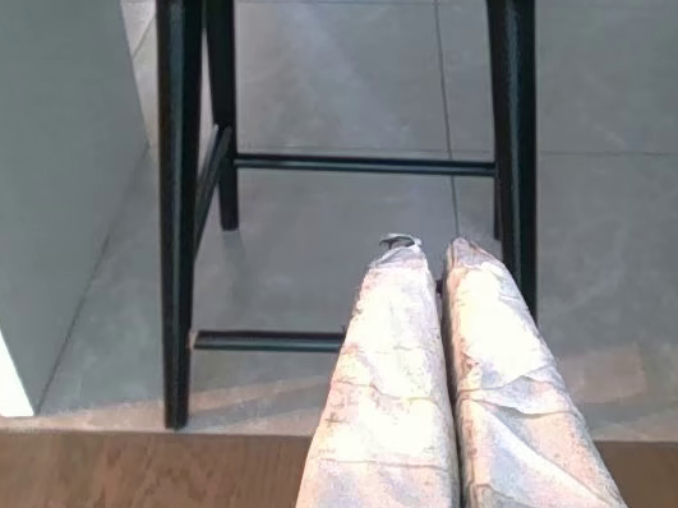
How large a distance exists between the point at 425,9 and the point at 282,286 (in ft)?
3.088

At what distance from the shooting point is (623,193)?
1303mm

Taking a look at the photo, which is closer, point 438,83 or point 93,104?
point 93,104

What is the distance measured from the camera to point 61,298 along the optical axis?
1.053 meters

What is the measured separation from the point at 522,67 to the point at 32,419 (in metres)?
0.676

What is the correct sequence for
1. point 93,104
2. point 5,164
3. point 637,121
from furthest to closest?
point 637,121, point 93,104, point 5,164

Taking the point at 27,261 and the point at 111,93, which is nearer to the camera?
the point at 27,261

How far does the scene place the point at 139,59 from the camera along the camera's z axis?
5.443ft

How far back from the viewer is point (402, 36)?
1.747m

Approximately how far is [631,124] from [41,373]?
1050 millimetres

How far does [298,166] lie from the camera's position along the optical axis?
114.4cm

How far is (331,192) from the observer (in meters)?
1.318

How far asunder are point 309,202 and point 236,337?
1.492ft

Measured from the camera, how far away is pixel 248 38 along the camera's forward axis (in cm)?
175.0

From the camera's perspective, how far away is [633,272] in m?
1.154

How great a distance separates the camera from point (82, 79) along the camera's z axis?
112.7 centimetres

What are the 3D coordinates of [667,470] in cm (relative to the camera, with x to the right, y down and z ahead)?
(36.5, 24.0, 89.5)

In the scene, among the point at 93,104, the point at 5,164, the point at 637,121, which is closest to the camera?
the point at 5,164

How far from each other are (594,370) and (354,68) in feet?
2.801

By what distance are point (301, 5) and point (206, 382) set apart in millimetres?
1118

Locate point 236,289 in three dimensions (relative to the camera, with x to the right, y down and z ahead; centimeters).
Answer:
(-13.8, 5.0, 114.4)

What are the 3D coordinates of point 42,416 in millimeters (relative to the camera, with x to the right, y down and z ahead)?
(-346, 192, 972)

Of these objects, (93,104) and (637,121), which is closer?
(93,104)
